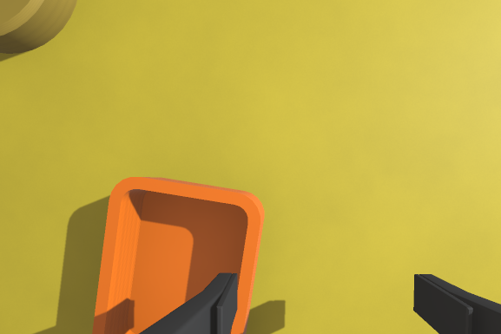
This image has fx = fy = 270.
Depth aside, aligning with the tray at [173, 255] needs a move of 8.6 centimetres left and 0.5 centimetres up.
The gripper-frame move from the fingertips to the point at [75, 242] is 14.9 centimetres left, 1.2 centimetres up and 5.0 centimetres forward.
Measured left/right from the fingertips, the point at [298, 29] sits 0.9 centimetres left.
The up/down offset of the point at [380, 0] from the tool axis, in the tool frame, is 15.6 centimetres up.
